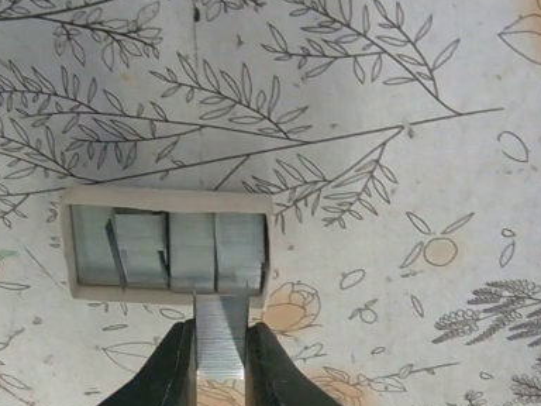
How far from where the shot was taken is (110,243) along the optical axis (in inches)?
6.26

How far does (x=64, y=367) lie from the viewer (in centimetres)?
19.0

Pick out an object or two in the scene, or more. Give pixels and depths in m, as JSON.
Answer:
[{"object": "staples", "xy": [220, 319], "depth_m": 0.173}]

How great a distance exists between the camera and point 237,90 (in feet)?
0.513

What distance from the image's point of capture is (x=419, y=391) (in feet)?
0.642

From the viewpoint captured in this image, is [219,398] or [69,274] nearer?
[69,274]

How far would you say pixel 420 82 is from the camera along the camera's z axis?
0.157 meters

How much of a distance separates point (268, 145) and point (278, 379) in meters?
0.075

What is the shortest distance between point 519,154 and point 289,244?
2.54 inches

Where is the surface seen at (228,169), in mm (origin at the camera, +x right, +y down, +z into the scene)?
(-11, -9, 165)

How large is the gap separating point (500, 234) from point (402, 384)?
0.188ft

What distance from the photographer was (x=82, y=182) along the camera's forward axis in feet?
0.542

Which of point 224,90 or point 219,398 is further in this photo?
point 219,398

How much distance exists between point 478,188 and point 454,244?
17 millimetres

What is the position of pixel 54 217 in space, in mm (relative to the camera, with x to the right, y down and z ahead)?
(-61, 4, 169)

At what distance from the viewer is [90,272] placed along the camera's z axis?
0.163 meters

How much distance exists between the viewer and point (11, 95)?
155mm
